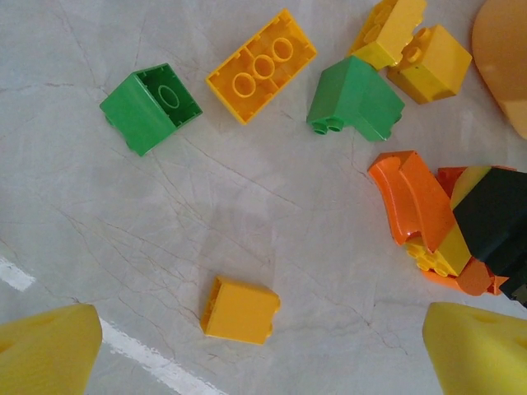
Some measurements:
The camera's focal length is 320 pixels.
Looking through the camera, which side of the yellow brick at pixel (431, 72) does the green brick at pixel (151, 104) sit on, left or right?
Options: left | right
Answer:
left
If you stood behind the camera looking the way it points, which hand would be on the side of the green brick at pixel (151, 104): right or left?
Options: left | right
Answer:
left
Placing cropped thumbnails of the yellow brick at pixel (431, 72) and the yellow lego at pixel (251, 77) side by side in their original left-to-right order, which would be at the right end, the yellow lego at pixel (251, 77) or the yellow brick at pixel (431, 72)?
Options: the yellow brick | the yellow lego
Answer:
the yellow brick
